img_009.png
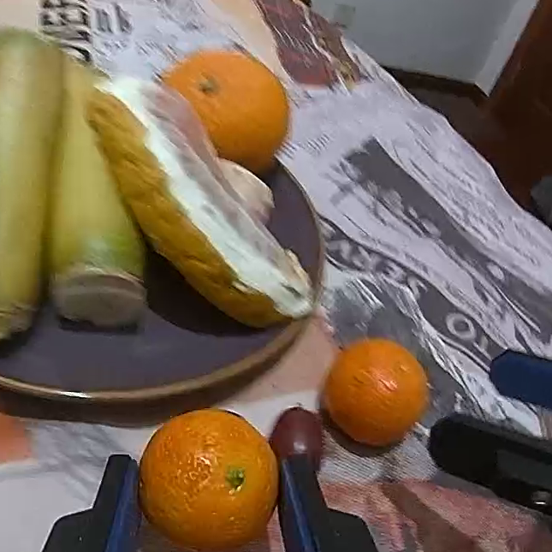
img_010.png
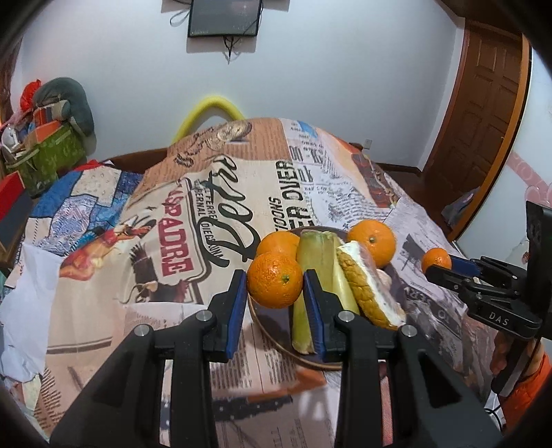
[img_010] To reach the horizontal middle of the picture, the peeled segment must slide left.
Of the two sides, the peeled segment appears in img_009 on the left.
